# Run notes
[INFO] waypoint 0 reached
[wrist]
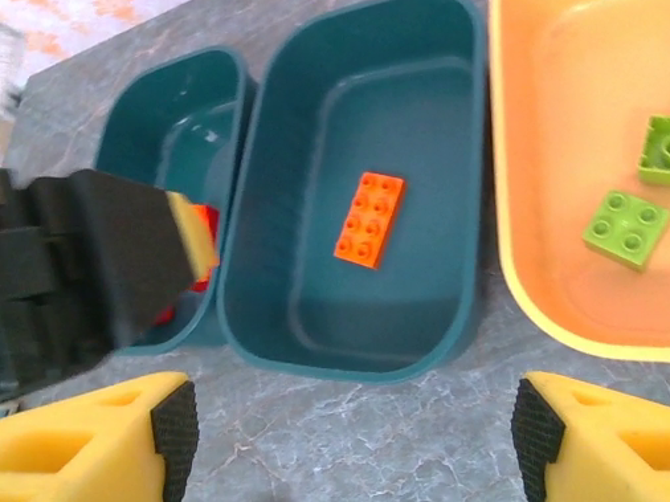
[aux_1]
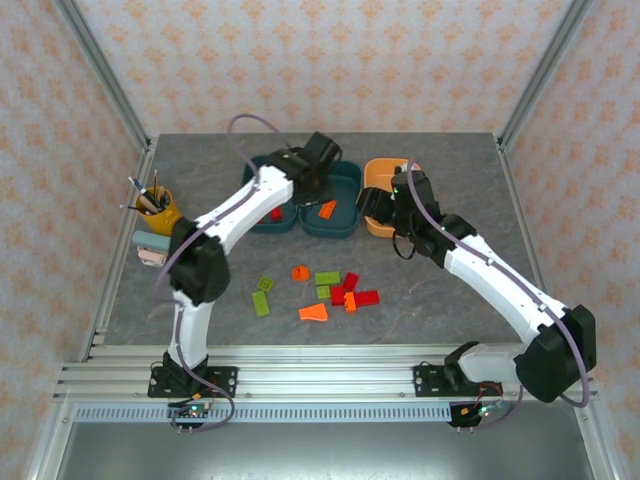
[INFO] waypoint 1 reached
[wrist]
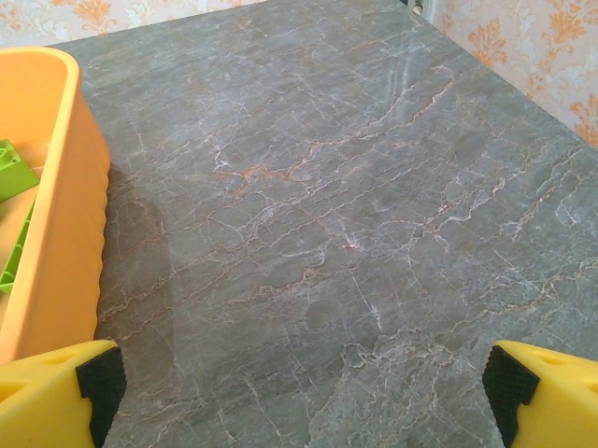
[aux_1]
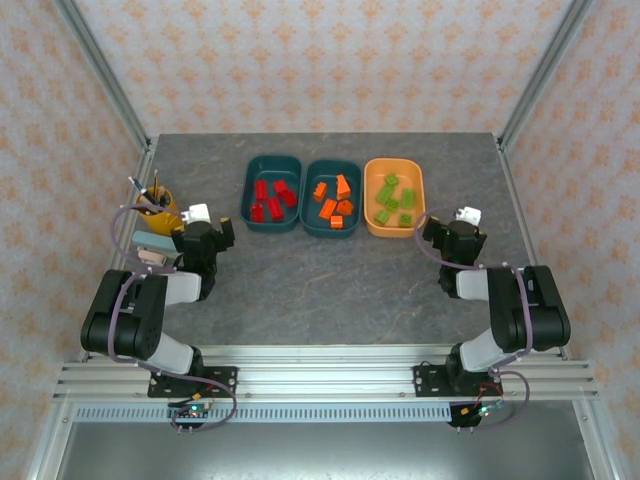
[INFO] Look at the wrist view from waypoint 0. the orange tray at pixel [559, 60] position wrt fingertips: 13.3cm right, 0.9cm up and 27.0cm forward
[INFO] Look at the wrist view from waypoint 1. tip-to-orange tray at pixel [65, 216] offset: 9.6cm left, 1.0cm up and 6.4cm forward
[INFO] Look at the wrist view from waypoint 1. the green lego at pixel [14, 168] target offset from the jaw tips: 17.2cm left, 0.6cm up and 13.9cm forward
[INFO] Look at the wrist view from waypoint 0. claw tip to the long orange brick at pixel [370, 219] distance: 26.2cm
